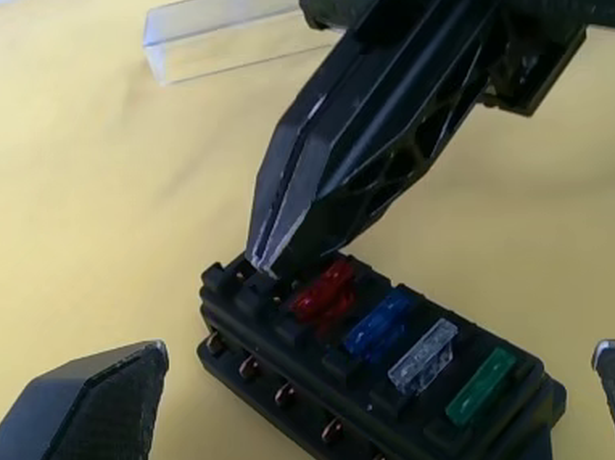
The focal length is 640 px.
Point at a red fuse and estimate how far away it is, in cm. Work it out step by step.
Position in the image: (329, 295)
Edge pixels: (300, 322), (353, 274)
Apparent size = √((353 - 300)² + (322 - 274)²) = 72 px
Actual size ≈ 1.8 cm
Depth = focal length × actual size / apparent size = 640 × 1.8 / 72 = 16.0 cm
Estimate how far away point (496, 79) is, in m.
0.152
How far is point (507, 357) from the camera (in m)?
0.135
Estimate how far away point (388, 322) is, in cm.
14.6
